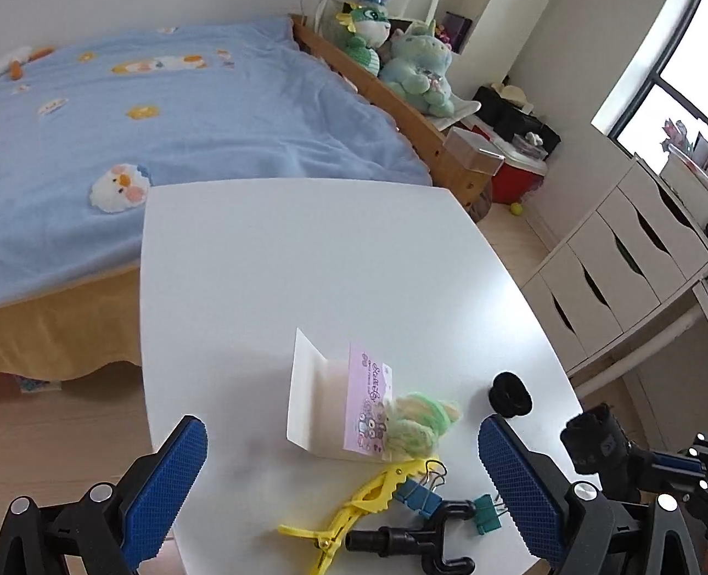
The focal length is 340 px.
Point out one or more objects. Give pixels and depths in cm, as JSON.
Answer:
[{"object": "yellow plastic clip", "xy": [356, 511], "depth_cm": 14.7}, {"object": "blue blanket", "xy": [120, 138], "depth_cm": 40.4}, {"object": "green binder clip", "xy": [488, 514], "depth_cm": 16.6}, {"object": "blue binder clip", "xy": [416, 497], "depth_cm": 16.1}, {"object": "pink printed card", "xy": [367, 412], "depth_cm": 17.9}, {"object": "folded white card", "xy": [318, 401], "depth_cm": 18.5}]

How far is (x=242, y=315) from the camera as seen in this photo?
0.692 ft

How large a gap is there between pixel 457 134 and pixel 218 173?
306 millimetres

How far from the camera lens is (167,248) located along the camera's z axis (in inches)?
8.88

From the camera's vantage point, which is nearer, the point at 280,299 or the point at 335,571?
the point at 335,571

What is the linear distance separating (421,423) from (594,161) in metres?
1.622

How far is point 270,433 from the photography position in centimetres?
17.0

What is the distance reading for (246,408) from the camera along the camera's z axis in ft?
0.573

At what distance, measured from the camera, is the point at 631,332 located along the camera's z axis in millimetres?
690

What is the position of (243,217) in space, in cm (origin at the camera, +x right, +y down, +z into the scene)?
(-9.0, -6.0, 26.7)

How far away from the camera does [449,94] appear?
0.999m

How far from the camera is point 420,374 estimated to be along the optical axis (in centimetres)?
22.6

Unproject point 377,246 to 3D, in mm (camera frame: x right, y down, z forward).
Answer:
(20, -36, 293)

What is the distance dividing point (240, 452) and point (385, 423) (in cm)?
8.4

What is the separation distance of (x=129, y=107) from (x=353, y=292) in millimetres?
618

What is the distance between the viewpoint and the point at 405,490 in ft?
0.537

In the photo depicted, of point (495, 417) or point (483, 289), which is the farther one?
point (483, 289)

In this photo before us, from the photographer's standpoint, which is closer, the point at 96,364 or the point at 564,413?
the point at 564,413
